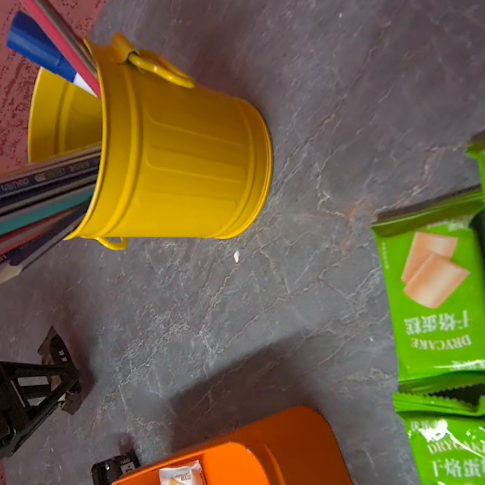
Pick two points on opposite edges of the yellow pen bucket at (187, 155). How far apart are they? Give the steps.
Real size ≈ 14.4 cm
Edge pixels: (28, 151), (266, 126)
Size in the image = √((266 - 28)² + (151 - 126)²) = 239 px
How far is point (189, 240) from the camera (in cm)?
32.6
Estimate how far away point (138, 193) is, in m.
0.203
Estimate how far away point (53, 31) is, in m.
0.162
